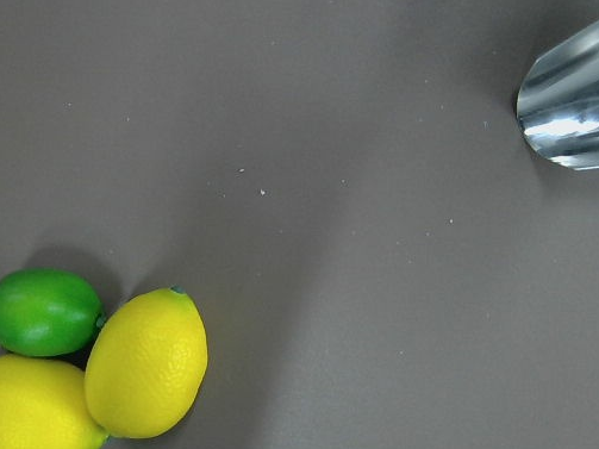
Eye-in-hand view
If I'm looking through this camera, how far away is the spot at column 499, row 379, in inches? 13.5 in
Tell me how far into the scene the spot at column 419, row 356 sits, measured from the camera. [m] 0.346 m
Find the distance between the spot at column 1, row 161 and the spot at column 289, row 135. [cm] 19.6 cm
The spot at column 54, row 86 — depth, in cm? 35.9 cm
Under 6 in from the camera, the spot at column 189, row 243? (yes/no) No
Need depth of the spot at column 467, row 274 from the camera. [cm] 34.2 cm
